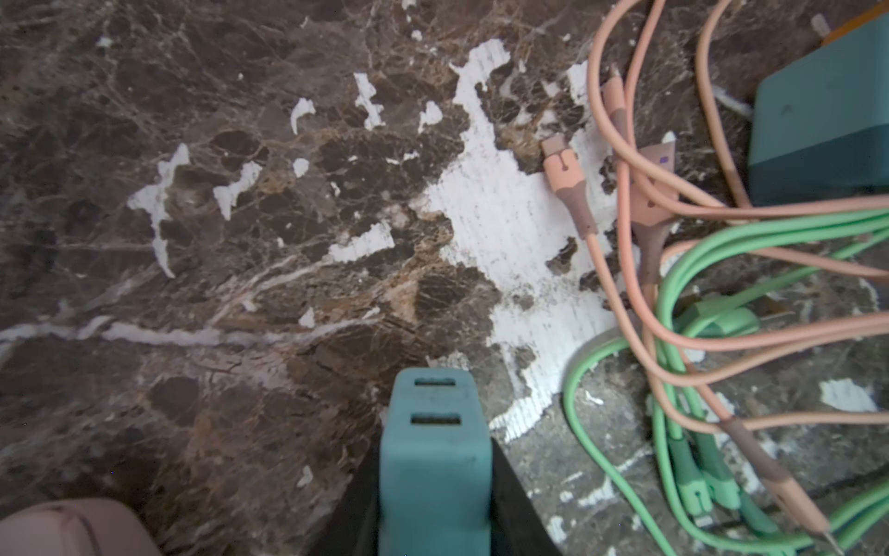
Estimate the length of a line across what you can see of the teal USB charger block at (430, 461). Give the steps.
True span ≈ 2.5 cm
Edge pixels: (379, 461), (492, 463)
Span in the image = √((492 - 379)² + (463 - 461)²) = 113 px
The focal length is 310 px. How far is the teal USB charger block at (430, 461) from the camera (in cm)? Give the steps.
Depth = focal length · true span / span in the image = 310 · 2.5 / 113 = 6.9 cm
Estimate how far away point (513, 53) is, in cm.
12.0
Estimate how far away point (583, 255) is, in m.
0.121
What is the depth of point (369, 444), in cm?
11.3
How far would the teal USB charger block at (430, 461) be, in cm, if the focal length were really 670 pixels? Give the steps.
Depth = focal length · true span / span in the image = 670 · 2.5 / 113 = 14.8 cm
